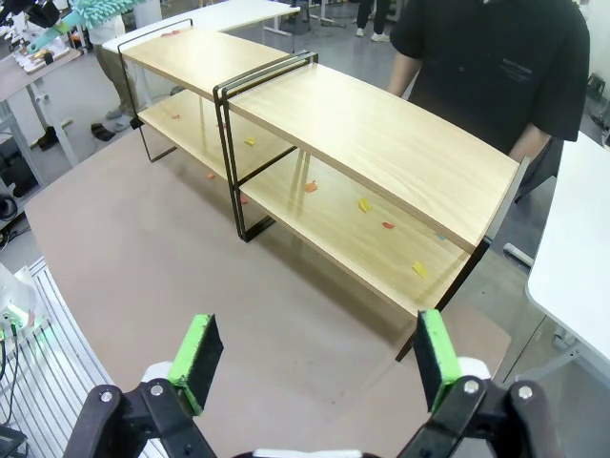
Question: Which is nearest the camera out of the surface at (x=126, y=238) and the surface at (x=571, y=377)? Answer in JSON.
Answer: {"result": "surface at (x=126, y=238)"}

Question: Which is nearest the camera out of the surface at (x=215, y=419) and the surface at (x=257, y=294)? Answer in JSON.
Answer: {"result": "surface at (x=215, y=419)"}

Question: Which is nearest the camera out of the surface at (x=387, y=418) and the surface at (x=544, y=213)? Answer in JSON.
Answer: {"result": "surface at (x=387, y=418)"}

